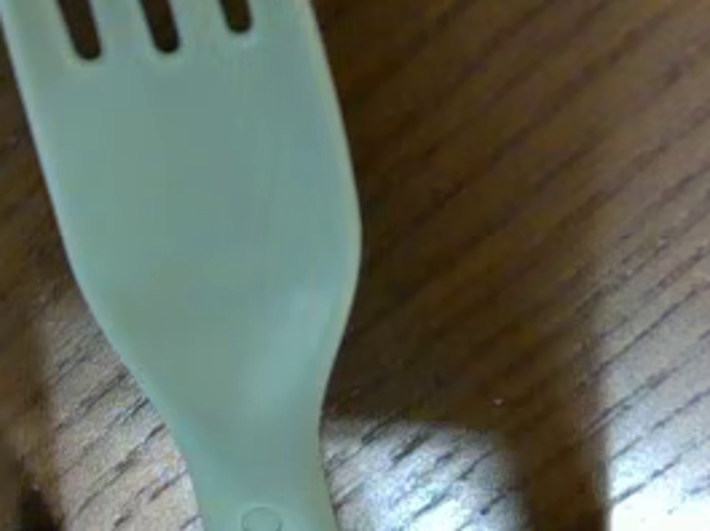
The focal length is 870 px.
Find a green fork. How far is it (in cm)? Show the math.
Position in the image: (188, 138)
Edges: (93, 311), (358, 236)
Span in the image = sqrt((358 - 93)^2 + (311 - 236)^2) = 275 px
Physical span: about 2.5 cm
Distance = focal length * physical span / span in the image = 870 * 2.5 / 275 = 7.9 cm
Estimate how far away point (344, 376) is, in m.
0.085
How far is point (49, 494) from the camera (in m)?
0.092
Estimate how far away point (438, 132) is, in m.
0.075
